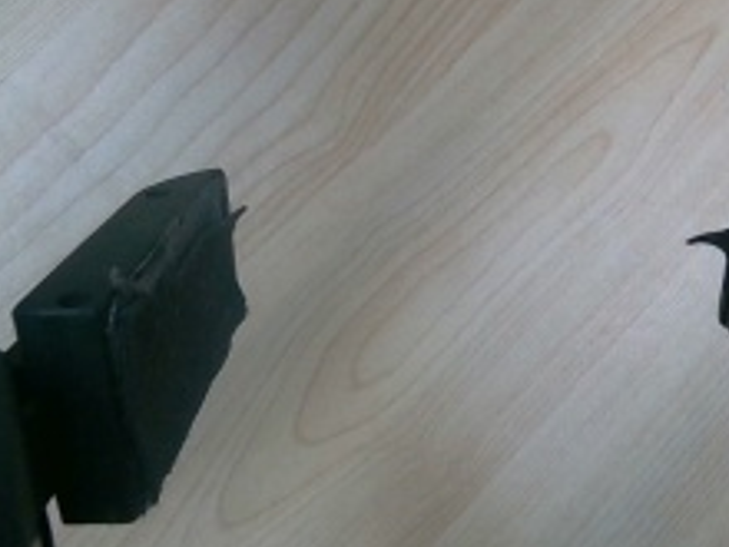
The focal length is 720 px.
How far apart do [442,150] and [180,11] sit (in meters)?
0.086

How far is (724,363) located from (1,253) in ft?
0.684

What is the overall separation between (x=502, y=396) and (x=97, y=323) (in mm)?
151

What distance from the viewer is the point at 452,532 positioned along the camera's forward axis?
204 millimetres

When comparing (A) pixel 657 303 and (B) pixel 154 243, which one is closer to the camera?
(B) pixel 154 243

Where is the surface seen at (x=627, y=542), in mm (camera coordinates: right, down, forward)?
(76, 77, 204)

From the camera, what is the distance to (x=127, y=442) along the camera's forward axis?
0.257ft

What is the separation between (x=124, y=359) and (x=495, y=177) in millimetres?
151

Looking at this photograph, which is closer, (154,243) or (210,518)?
(154,243)

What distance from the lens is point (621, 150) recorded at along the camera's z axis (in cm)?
20.8

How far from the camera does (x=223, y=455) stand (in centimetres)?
20.4

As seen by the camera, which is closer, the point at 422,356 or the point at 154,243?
the point at 154,243

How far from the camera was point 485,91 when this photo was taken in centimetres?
20.9

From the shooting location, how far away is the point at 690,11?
0.210 meters

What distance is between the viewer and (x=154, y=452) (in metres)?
0.082

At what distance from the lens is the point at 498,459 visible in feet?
0.672

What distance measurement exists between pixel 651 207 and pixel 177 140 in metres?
0.140

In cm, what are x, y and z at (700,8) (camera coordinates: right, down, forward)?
(10.5, -8.3, 21.0)

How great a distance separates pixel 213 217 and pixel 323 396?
0.375ft

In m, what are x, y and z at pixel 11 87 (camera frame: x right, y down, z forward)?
(-0.099, -0.053, 0.209)

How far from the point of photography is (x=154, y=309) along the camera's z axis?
0.266ft
